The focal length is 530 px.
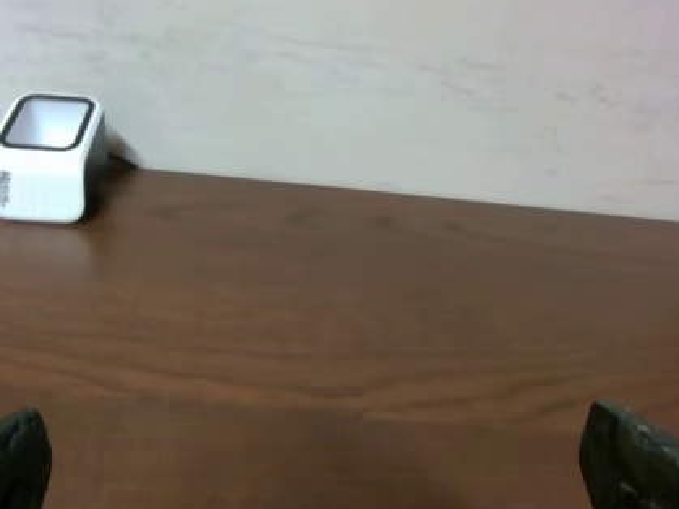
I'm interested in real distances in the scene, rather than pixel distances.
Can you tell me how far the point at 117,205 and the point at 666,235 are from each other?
24.02 inches

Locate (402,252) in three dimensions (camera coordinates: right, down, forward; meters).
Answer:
(0.059, -0.002, 0.506)

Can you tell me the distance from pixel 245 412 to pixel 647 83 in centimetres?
54.5

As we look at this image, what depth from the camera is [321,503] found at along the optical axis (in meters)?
0.265

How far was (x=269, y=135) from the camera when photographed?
0.585 meters

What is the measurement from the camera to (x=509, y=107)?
1.917ft

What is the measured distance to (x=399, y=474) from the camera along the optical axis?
288 mm

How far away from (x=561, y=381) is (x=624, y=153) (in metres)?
0.359

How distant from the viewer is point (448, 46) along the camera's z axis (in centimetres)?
55.0

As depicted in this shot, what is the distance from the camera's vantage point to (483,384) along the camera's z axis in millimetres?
360

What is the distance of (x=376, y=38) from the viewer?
54.2 centimetres

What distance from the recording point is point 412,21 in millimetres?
536

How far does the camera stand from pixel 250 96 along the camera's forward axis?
56.3 centimetres

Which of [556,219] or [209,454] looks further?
[556,219]

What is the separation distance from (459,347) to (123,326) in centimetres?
24.1

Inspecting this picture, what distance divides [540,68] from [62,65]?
503mm

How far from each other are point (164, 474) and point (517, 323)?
291 mm

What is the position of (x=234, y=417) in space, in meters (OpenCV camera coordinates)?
(-0.062, 0.096, 0.304)

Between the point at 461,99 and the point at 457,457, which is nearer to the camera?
the point at 457,457

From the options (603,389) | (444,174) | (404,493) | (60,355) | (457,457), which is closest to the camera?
(404,493)

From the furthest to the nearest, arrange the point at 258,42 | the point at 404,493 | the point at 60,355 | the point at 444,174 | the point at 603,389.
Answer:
the point at 444,174
the point at 258,42
the point at 603,389
the point at 60,355
the point at 404,493

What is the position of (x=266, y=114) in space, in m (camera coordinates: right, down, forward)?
(-0.080, -0.153, 0.574)
